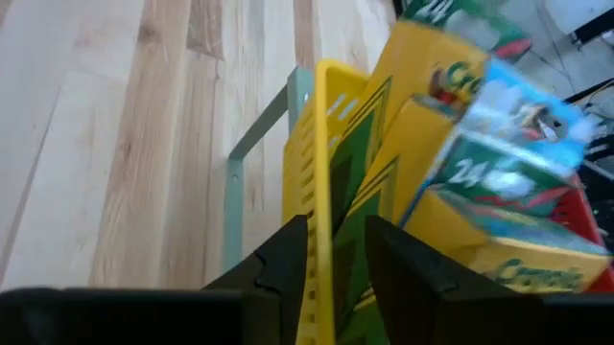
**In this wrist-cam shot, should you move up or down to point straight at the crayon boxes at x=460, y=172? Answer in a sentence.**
I'd say up.

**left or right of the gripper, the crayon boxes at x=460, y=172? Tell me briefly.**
Right, no doubt.

